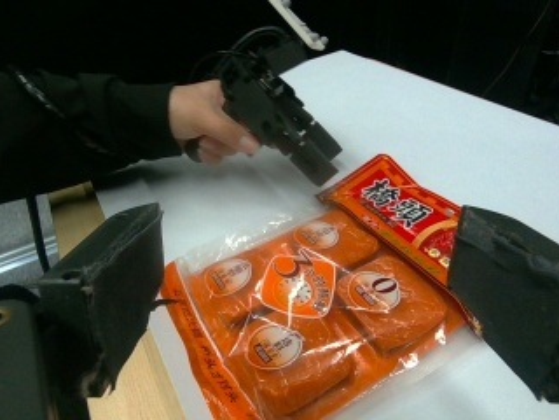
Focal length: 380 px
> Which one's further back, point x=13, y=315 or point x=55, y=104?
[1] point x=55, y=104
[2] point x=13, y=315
[1]
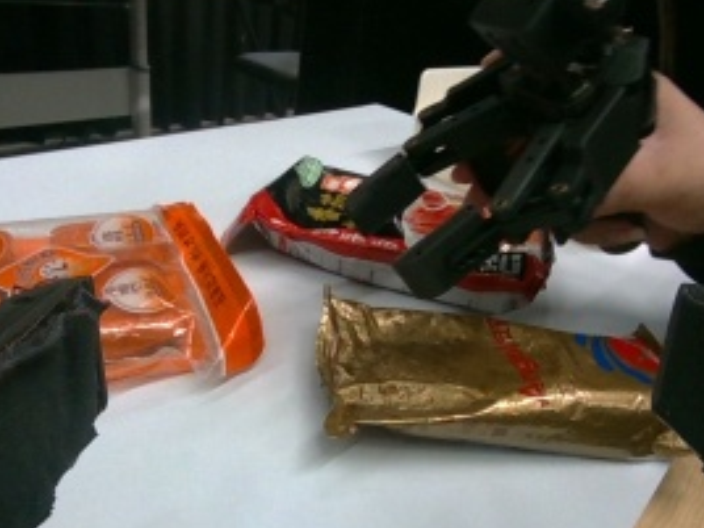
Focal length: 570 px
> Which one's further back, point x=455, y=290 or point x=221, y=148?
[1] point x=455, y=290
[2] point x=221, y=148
[2]
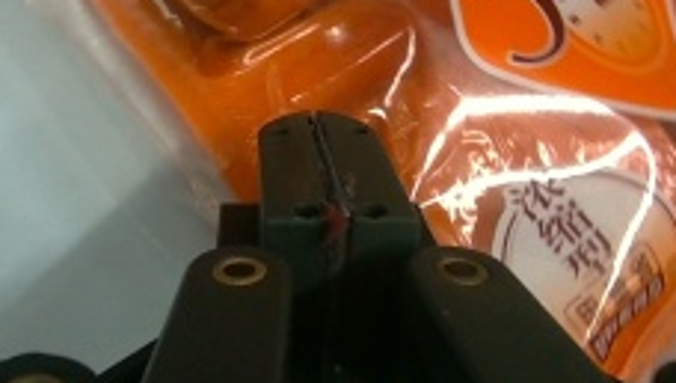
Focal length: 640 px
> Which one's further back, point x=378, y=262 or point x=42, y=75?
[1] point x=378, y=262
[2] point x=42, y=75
[2]
